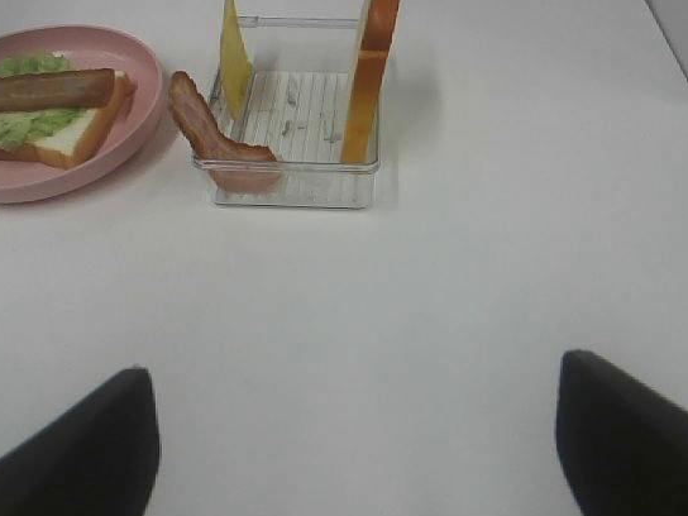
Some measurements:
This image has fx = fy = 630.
(1) How far does the camera sit from the point at (x=311, y=262)? I need it in cm. A rough figure will do.
Solution: Looking through the camera, the point at (x=311, y=262) is about 44cm away.
(2) How far does the camera sit from the point at (x=30, y=363)? I need it in cm. A rough figure will do.
Solution: Looking through the camera, the point at (x=30, y=363) is about 40cm away.
(3) How far does the camera sit from the point at (x=401, y=57)? I need it in cm. A rough figure will do.
Solution: Looking through the camera, the point at (x=401, y=57) is about 59cm away.
(4) How far does the camera sit from the point at (x=502, y=306)? I need it in cm. A rough figure will do.
Solution: Looking through the camera, the point at (x=502, y=306) is about 42cm away.
